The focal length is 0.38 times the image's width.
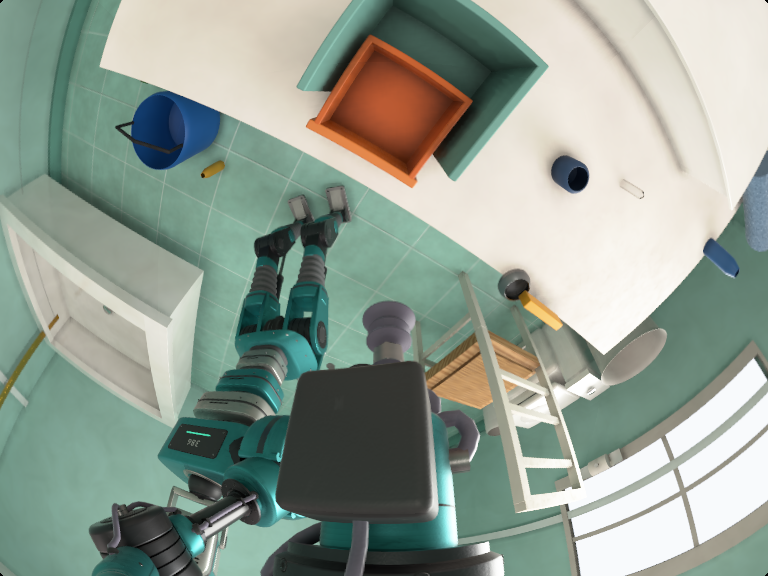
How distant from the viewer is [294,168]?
4.087 feet

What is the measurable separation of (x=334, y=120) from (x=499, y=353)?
1.258m

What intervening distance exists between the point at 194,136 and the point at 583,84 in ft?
4.236

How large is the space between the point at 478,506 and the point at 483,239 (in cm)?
296.8

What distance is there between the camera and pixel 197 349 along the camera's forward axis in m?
2.137

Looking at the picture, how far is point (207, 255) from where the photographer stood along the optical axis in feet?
5.069

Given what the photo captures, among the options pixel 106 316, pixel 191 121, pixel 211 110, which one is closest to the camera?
pixel 191 121

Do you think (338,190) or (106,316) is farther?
(106,316)

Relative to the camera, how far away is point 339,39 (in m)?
0.189

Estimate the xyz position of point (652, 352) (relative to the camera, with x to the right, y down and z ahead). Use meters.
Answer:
(1.754, 0.421, 1.266)

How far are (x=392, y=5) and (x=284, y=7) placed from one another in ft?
0.487

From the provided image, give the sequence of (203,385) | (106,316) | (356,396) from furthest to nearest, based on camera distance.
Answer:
1. (203,385)
2. (106,316)
3. (356,396)

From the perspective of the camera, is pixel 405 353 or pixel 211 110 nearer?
pixel 211 110

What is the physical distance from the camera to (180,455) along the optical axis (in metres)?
0.365

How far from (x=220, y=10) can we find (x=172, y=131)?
126.8cm

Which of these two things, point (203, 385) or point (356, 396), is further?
point (203, 385)

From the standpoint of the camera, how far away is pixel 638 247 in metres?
0.460

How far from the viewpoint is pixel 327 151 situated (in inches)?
15.15

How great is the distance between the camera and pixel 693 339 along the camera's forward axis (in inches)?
47.31

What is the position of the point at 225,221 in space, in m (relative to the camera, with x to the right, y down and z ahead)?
(-0.883, -0.370, 1.409)

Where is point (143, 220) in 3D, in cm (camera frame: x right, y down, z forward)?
(-155.4, -43.6, 136.9)

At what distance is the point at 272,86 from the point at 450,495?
1.521 feet

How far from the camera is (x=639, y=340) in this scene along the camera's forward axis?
139.8cm
